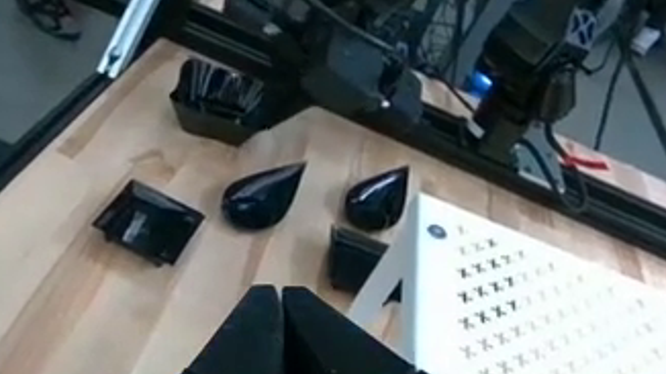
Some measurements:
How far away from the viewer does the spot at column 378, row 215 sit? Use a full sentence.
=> Relative to the camera, the spot at column 378, row 215 sits at a depth of 22.5 inches.
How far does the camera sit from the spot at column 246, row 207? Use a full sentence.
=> The distance between the lens and the spot at column 246, row 207 is 19.9 inches.
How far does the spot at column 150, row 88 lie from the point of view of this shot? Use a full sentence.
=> Judging by eye, the spot at column 150, row 88 is 23.7 inches from the camera.
